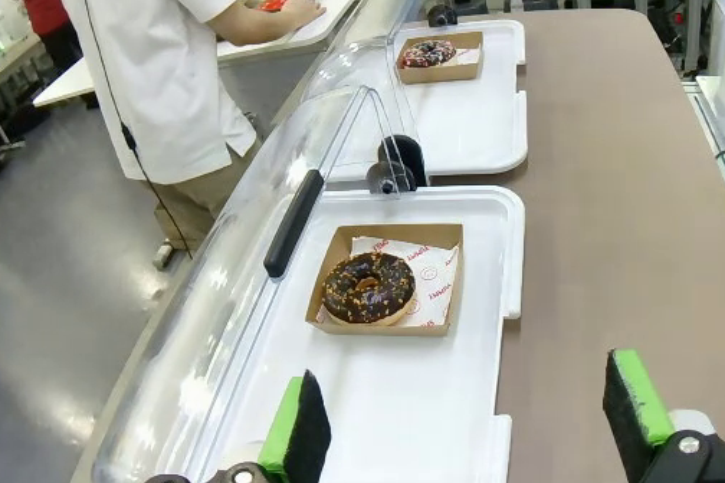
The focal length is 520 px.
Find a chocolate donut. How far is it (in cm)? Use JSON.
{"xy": [368, 288], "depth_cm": 50.9}
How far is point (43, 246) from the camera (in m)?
2.319
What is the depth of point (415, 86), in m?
0.826
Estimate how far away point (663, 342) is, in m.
0.437
